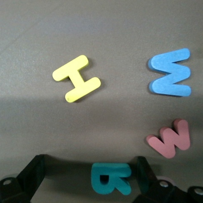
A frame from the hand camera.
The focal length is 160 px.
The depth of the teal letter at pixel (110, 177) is 13.5 centimetres.
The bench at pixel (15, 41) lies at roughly 13.7 centimetres from the camera.
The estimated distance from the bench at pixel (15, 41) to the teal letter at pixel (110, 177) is 13.8 centimetres.
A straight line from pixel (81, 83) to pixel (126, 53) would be 4.5 centimetres long.
